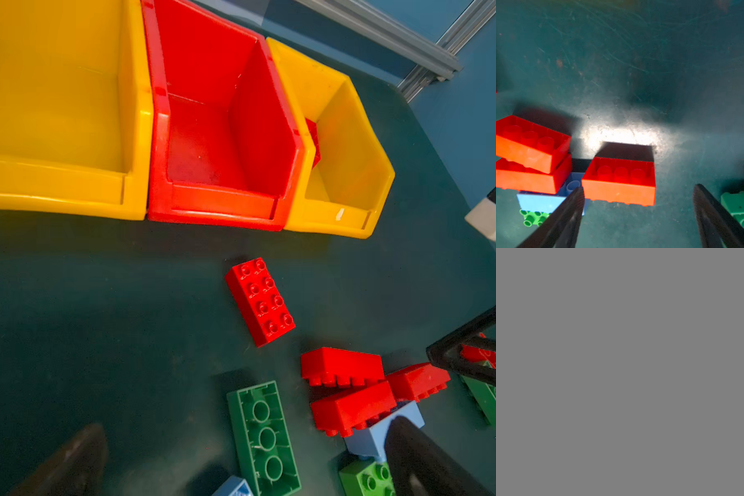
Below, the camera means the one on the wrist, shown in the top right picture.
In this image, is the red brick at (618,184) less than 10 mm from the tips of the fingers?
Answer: No.
